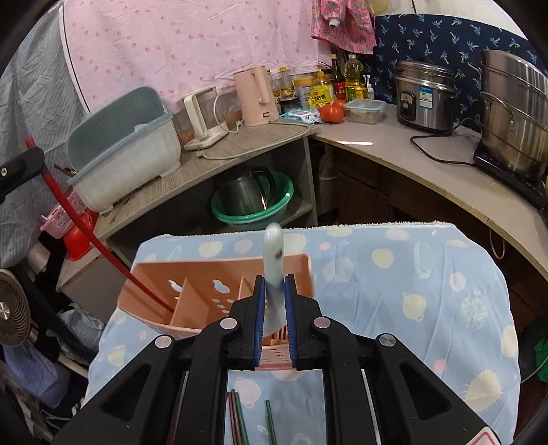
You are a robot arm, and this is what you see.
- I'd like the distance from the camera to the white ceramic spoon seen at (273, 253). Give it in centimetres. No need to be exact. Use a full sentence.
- Seen from the camera, the white ceramic spoon seen at (273, 253) lies at a depth of 10 centimetres.
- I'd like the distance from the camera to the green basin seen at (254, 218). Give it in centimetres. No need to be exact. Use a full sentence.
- Seen from the camera, the green basin seen at (254, 218) lies at a depth of 74 centimetres.
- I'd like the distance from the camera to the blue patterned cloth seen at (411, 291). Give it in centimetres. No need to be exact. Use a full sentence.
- Seen from the camera, the blue patterned cloth seen at (411, 291) lies at a depth of 23 centimetres.
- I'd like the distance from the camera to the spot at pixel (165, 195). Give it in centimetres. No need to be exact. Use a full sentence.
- Seen from the camera, the spot at pixel (165, 195) lies at a depth of 50 centimetres.
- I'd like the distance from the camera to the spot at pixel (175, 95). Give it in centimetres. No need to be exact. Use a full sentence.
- Seen from the camera, the spot at pixel (175, 95) lies at a depth of 63 centimetres.
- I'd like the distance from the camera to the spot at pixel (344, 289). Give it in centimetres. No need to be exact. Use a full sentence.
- Seen from the camera, the spot at pixel (344, 289) lies at a depth of 26 centimetres.
